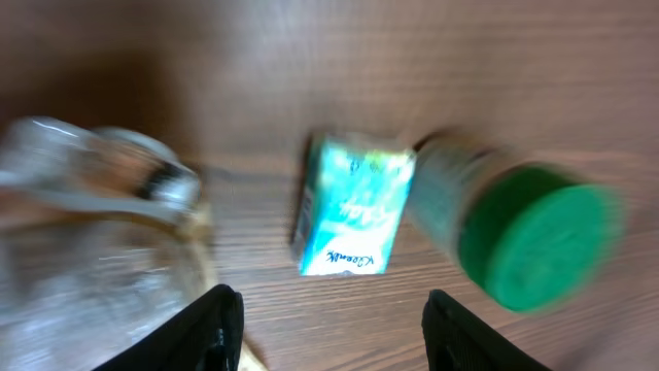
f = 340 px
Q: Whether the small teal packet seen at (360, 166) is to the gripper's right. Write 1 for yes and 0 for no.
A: 1
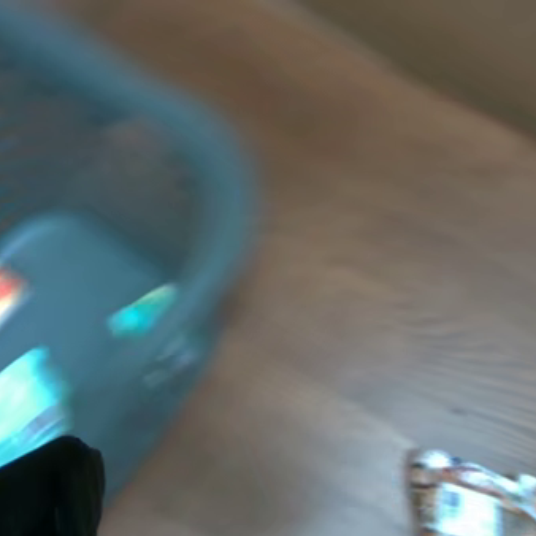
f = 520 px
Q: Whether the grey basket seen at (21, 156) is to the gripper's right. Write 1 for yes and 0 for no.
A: 0
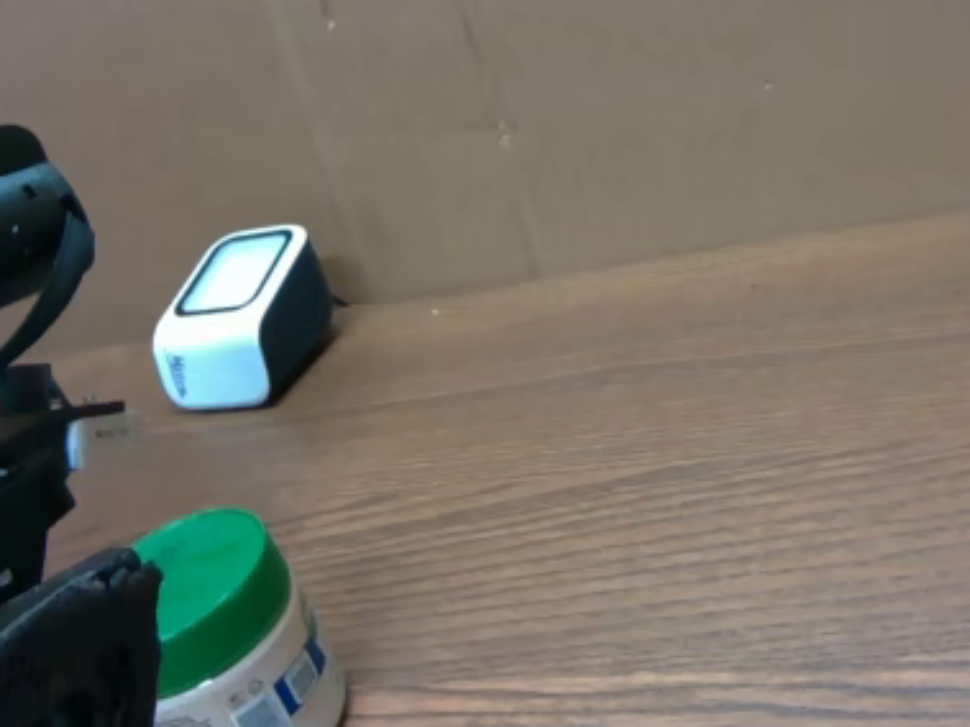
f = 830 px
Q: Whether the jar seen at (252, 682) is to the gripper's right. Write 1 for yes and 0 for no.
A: 0
